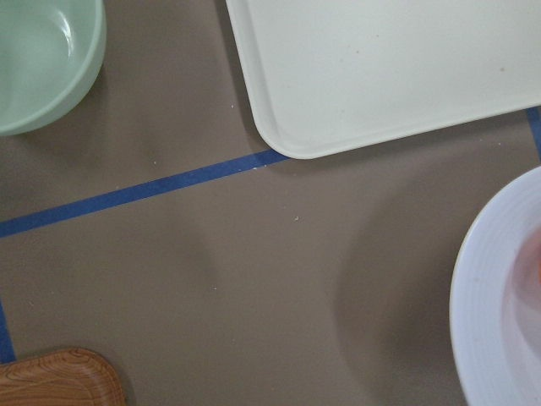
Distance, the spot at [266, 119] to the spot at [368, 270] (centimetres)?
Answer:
12.5 cm
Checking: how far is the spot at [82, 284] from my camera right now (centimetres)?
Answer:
26.0 cm
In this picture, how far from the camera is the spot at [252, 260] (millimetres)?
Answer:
268 mm
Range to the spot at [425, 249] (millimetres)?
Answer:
275 mm
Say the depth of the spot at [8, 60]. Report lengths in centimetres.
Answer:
25.4 cm
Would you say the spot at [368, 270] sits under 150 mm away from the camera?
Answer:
no
